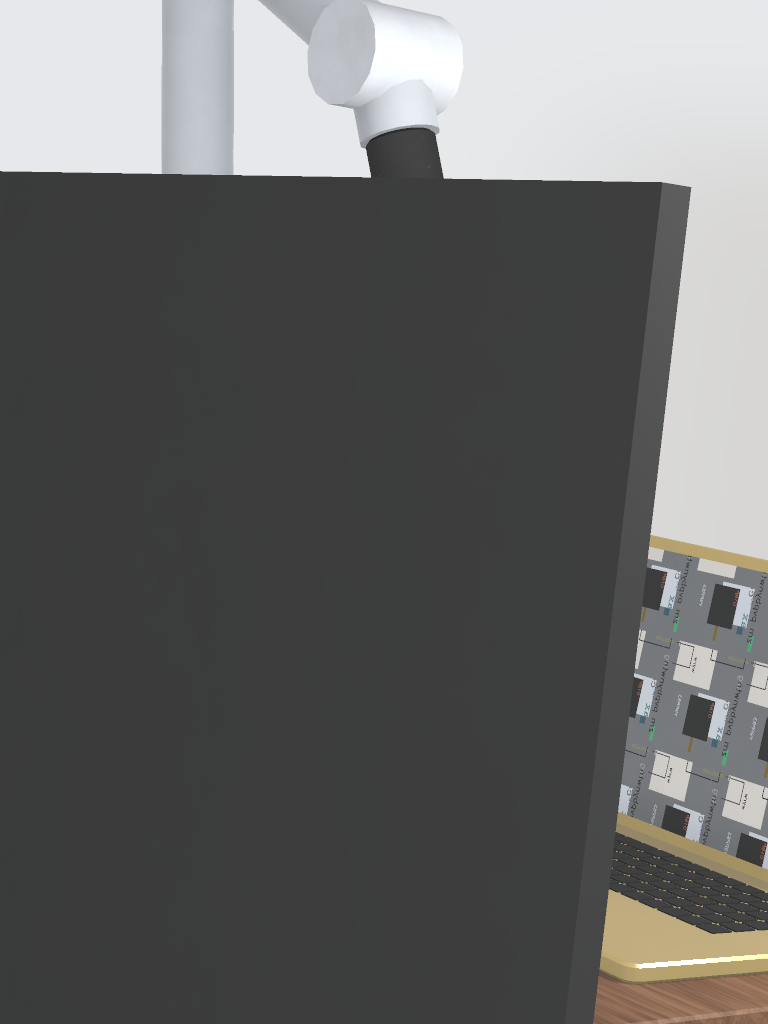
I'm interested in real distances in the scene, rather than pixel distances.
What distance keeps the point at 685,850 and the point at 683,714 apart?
99 millimetres

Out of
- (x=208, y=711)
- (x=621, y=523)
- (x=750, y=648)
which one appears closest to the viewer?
(x=621, y=523)

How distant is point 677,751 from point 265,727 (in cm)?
35.9

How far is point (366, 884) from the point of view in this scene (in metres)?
1.346

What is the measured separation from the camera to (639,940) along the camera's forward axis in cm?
136.6

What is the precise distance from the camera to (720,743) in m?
1.617

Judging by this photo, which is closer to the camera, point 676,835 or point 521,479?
point 521,479

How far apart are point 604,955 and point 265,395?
0.414 m

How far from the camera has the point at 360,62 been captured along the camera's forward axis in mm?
1914

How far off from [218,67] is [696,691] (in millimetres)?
876

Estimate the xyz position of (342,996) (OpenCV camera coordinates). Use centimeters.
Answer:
(-2.5, 29.1, 136.2)

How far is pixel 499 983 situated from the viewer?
1239mm

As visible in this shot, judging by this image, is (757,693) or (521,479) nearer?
(521,479)

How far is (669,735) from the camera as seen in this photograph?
1.663 meters

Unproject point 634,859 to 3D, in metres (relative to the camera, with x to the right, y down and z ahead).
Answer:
(0.174, 0.242, 1.576)

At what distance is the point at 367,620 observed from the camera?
135.6 centimetres

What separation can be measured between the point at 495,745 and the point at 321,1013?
240 mm

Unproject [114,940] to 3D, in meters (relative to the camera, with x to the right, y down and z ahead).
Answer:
(-0.190, 0.301, 1.594)

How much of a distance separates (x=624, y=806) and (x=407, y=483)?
46.4cm

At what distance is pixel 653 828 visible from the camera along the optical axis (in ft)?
5.448

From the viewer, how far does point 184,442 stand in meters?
1.542

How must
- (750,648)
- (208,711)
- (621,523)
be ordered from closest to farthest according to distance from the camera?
(621,523), (208,711), (750,648)
